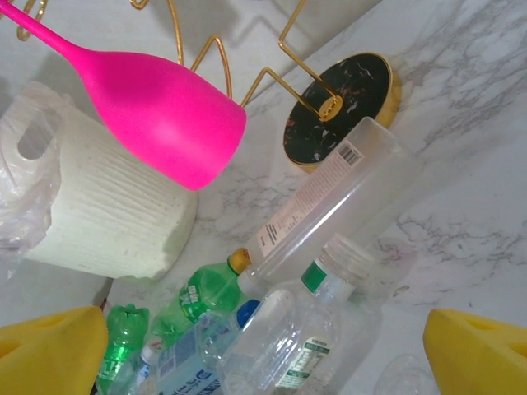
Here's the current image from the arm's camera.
Question: The cap @ 239,261: left or right of the hand?
[a] left
[b] right
Answer: [a]

Question: How far should I advance the hand so its fingertips are level with the green bottle @ 211,290?
[a] 146 mm
[b] 306 mm
[c] 212 mm
[d] 101 mm
Answer: [c]

Question: How far must I push the gripper forward so the fingertips line up with the cap @ 239,261?
[a] 821 mm
[b] 425 mm
[c] 219 mm
[d] 1589 mm
Answer: [c]

Question: Give me the side offset to the green bottle @ 211,290, measured from the fingertips.
[a] left: 60 mm
[b] right: 60 mm
Answer: [a]

